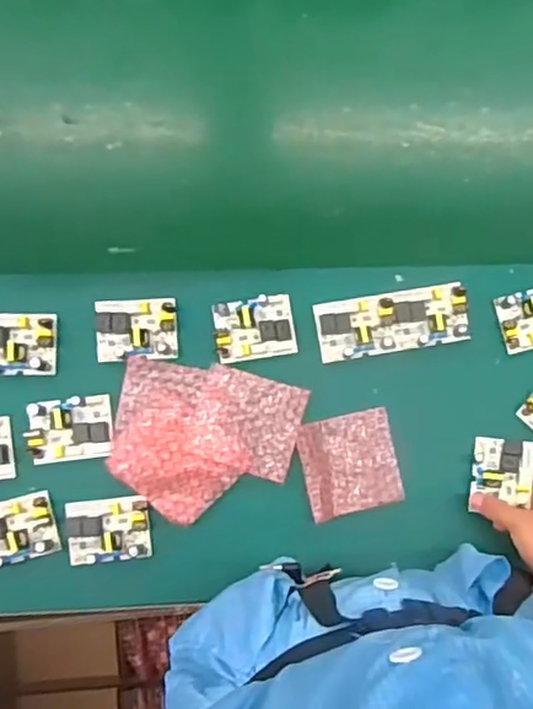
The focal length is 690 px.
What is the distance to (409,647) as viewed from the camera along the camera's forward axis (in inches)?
15.43

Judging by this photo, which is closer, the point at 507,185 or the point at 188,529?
the point at 188,529

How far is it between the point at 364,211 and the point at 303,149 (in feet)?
0.314

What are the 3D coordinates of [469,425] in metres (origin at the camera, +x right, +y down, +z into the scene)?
(0.218, 0.075, 0.705)

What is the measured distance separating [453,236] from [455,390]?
199mm

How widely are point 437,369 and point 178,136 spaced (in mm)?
385

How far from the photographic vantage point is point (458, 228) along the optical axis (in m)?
0.802

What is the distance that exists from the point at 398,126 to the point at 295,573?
20.42 inches

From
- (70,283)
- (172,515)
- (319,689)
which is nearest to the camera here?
(319,689)

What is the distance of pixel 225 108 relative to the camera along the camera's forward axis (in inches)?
32.04

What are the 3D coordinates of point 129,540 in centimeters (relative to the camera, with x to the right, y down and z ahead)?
(-13.5, 19.0, 70.3)

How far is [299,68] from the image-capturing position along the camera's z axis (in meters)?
0.819

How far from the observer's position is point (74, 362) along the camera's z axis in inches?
29.49

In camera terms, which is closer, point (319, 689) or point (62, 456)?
point (319, 689)

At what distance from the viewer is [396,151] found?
79.8cm

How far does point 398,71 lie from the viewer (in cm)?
81.1

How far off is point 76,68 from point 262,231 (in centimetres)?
26.7

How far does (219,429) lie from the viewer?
712 millimetres

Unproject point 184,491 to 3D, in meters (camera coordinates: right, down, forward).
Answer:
(-0.080, 0.141, 0.703)

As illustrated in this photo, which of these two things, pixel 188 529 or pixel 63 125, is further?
pixel 63 125

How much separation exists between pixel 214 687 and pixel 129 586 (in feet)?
0.734

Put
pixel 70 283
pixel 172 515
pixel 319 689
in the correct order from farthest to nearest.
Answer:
1. pixel 70 283
2. pixel 172 515
3. pixel 319 689

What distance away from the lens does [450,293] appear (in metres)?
0.727
